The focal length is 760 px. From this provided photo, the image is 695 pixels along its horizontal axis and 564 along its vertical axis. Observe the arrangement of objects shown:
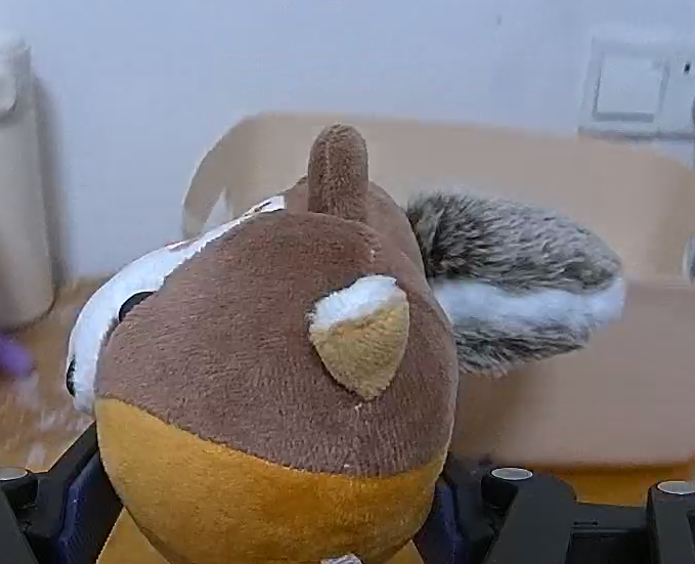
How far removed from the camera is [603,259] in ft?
0.596

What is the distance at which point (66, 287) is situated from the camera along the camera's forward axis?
1.642 ft

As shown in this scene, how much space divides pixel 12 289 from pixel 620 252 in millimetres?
399

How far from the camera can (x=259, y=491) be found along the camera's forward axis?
0.091m

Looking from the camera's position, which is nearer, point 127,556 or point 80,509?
point 80,509

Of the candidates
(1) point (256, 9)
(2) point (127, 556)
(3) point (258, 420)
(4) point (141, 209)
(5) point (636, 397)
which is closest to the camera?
(3) point (258, 420)

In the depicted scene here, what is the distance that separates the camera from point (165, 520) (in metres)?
0.097

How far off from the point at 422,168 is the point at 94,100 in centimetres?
21.8

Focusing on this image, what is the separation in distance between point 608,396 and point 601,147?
204 millimetres

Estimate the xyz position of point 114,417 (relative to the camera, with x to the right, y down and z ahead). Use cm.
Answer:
(-3.2, 1.9, 10.0)

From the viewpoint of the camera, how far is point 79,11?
0.436m

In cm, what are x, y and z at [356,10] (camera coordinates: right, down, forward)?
(0.9, -18.4, 49.8)

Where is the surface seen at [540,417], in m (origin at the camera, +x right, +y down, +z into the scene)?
(0.091, 0.063, 0.348)

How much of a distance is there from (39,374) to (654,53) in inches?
20.96

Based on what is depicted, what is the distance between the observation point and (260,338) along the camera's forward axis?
9.4 centimetres

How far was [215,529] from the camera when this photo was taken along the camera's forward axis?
9.4cm

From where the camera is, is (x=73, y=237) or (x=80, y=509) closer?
(x=80, y=509)

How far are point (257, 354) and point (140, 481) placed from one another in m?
0.024

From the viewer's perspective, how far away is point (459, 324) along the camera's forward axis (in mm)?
174

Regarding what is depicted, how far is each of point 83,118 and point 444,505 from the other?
42.8 centimetres

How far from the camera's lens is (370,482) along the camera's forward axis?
93 millimetres

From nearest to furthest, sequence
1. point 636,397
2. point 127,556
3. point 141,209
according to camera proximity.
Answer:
point 127,556
point 636,397
point 141,209
